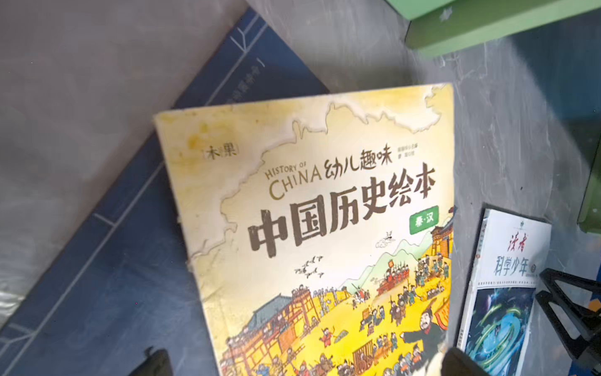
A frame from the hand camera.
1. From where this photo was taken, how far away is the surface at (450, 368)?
About 90 mm.
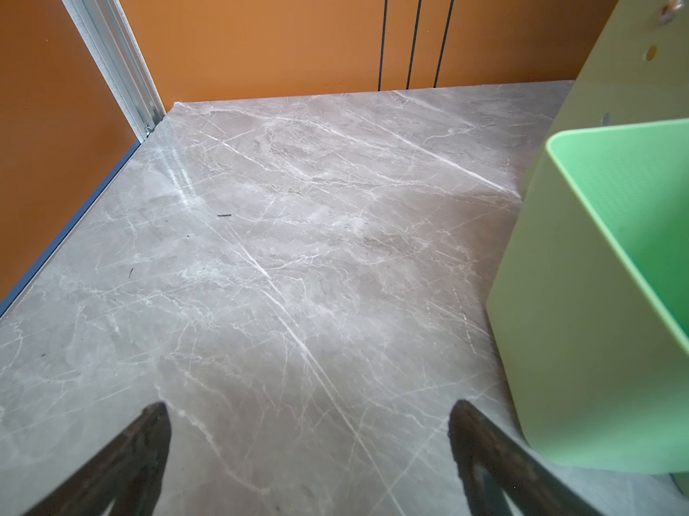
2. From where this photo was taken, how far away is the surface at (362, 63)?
About 384 mm.
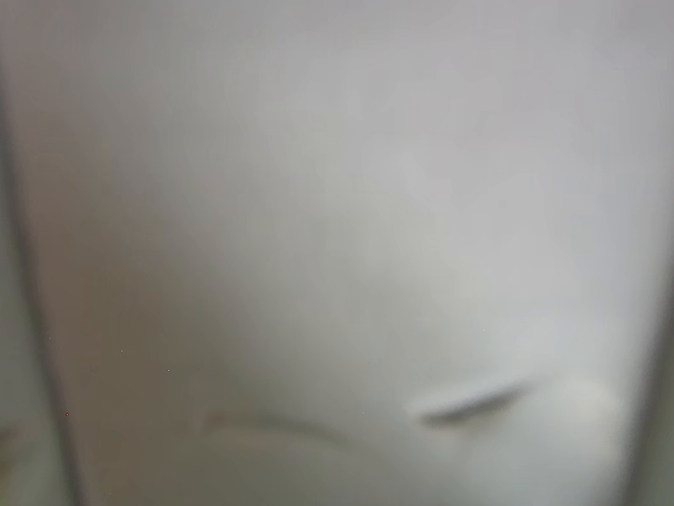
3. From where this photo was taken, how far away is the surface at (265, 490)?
About 49 mm.
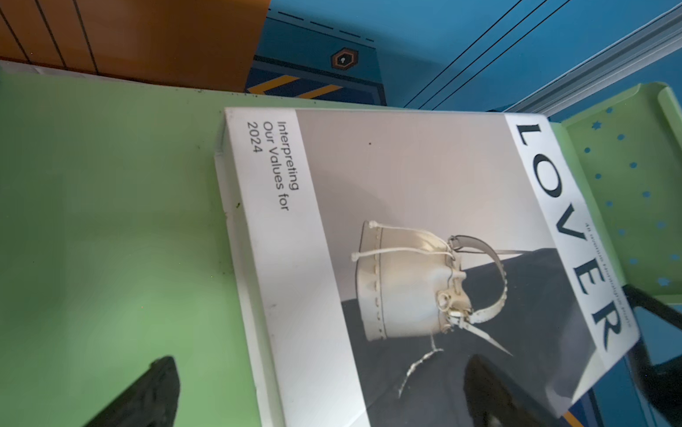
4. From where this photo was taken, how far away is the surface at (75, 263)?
About 116 mm.
